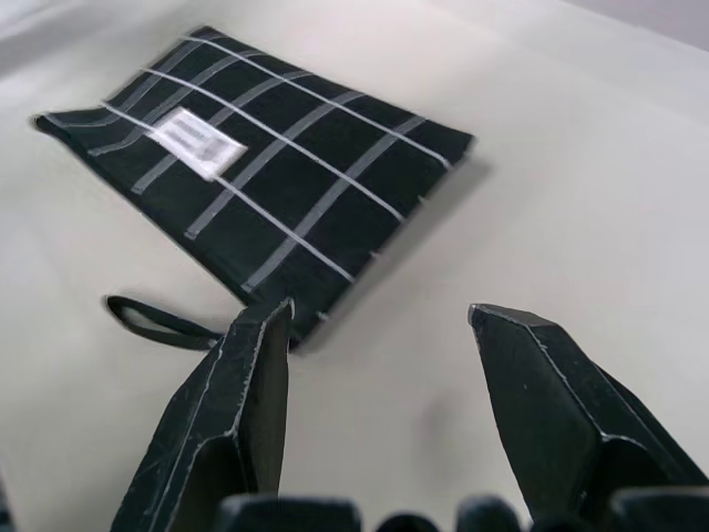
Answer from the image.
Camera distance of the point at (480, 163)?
roughly 23.8cm

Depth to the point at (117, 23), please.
roughly 36.1cm

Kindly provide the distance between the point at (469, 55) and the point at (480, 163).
roughly 9.9cm

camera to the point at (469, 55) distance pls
roughly 29.0cm

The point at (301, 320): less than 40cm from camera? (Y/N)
Y

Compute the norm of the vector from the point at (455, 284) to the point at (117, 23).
roughly 35.7cm

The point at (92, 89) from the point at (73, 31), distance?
roughly 9.7cm

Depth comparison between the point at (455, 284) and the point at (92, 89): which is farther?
the point at (92, 89)

